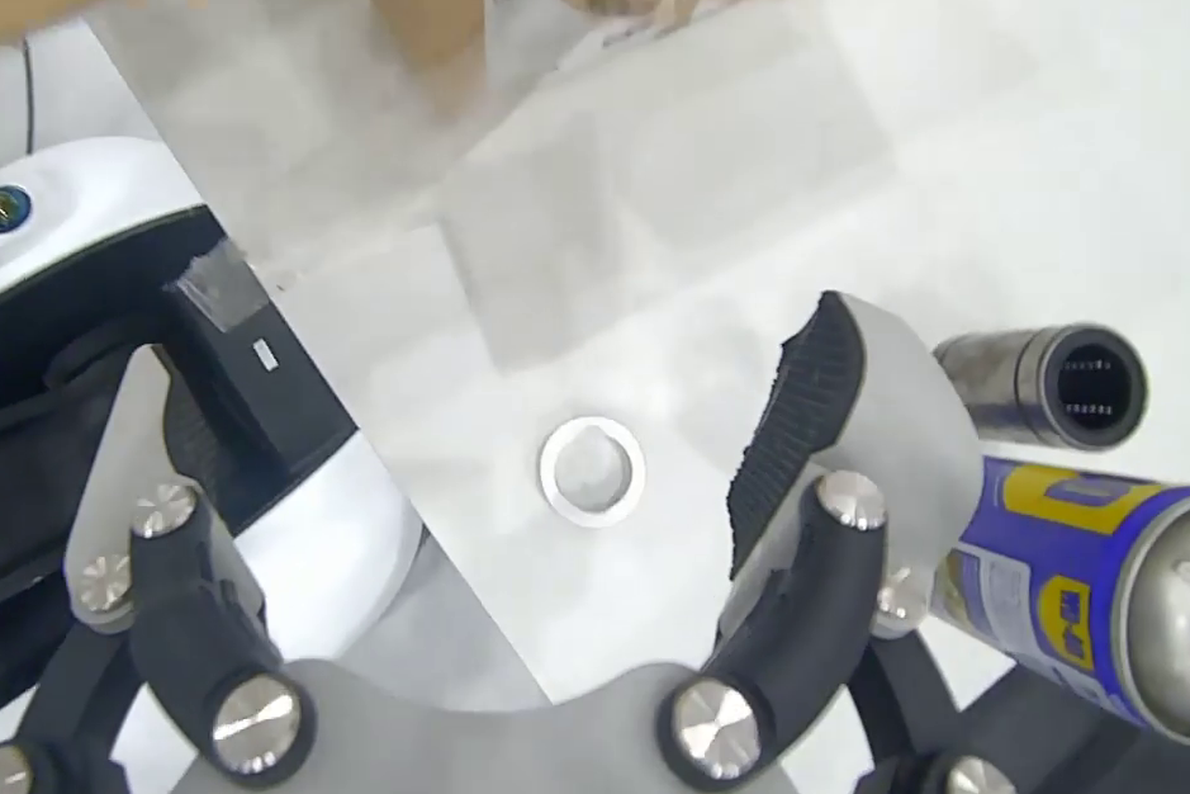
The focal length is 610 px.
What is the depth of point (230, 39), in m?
0.319
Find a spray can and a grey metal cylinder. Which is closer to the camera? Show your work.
Spray can: at (1093, 577), depth ≈ 14.0 cm
Grey metal cylinder: at (1070, 387), depth ≈ 23.7 cm
Comparison: 14.0 < 23.7
Answer: spray can
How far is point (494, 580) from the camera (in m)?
0.289
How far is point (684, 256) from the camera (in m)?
0.303
